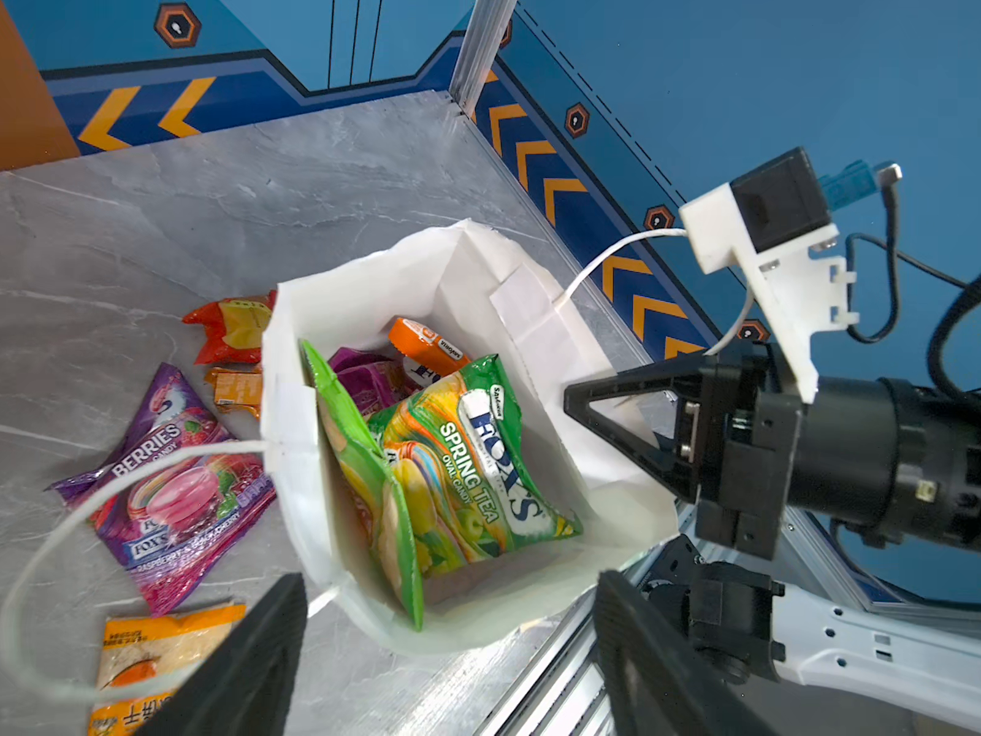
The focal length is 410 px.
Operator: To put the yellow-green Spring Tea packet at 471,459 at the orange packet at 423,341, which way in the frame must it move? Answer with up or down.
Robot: up
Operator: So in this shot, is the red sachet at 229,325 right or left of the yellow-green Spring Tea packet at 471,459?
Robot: left
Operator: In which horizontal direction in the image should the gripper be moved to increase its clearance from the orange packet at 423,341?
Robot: right
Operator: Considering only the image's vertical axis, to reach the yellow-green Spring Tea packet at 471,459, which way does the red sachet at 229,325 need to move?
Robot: down
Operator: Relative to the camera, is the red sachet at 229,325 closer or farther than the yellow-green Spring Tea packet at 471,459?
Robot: farther
